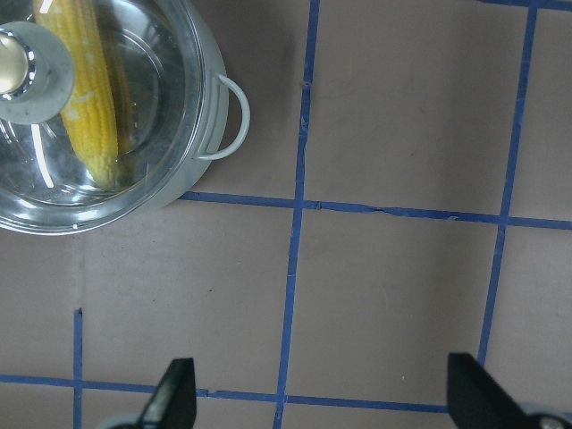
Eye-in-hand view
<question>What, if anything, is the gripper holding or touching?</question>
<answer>Nothing.</answer>
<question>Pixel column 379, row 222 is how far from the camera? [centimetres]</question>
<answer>47.2</answer>
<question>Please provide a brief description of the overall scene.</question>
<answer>A metallic container with a looped side handle stands at the upper left, with a yellow corn cob and a round, pale object visible within its outline. The surface beneath is greyish-brown and marked with a grid of blue lines. Two dark gripper fingers are visible at the bottom edge of the view.</answer>
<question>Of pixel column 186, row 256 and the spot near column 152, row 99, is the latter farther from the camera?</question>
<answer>No</answer>
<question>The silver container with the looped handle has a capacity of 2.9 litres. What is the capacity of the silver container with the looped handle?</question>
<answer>2.9 litres</answer>
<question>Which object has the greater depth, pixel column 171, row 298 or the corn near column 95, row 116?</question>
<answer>pixel column 171, row 298</answer>
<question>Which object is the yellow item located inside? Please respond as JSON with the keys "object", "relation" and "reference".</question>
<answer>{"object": "yellow corn cob", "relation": "in", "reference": "metal pot"}</answer>
